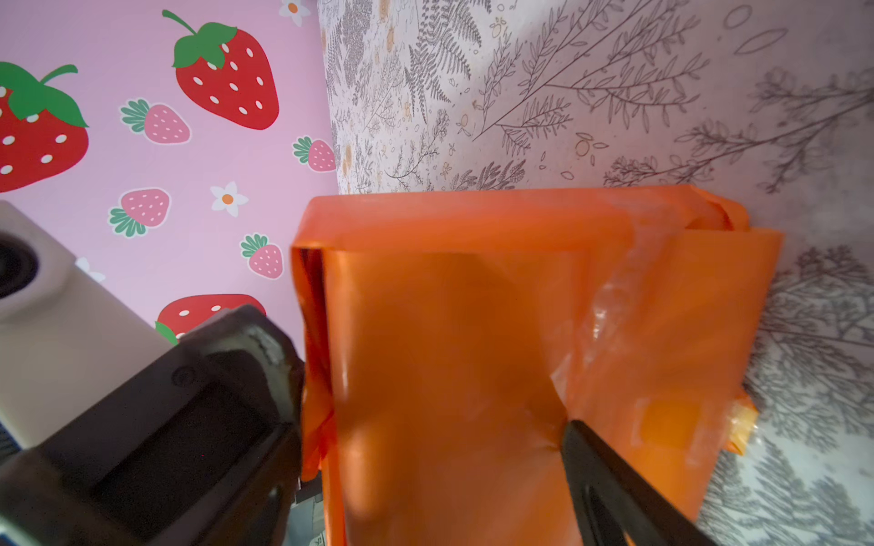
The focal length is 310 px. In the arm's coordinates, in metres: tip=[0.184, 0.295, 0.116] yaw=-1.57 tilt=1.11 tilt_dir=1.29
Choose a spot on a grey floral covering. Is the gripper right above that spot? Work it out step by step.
Grey floral covering: at (717, 95)
Going straight down, the gripper lands at: (637, 360)
Offset right in the picture ≈ 0.014 m
Offset up in the picture ≈ 0.102 m
Picture right, in the arm's axes = (cos(yaw), sin(yaw)) = (cos(-1.57), sin(-1.57)) = (0.001, -1.000)
Picture up, in the arm's axes = (-sin(yaw), cos(yaw)) = (1.000, 0.001)
Move = offset right · picture right + offset up · picture up = 0.014 · (0.001, -1.000) + 0.102 · (1.000, 0.001) = (0.102, -0.014) m
Target = tip + move = (0.184, 0.295) + (0.102, -0.014) = (0.286, 0.281) m
Length of the move = √(0.102² + (-0.014)²) = 0.103 m
Lined up (within 0.02 m)? 0.103 ≥ 0.02, so no
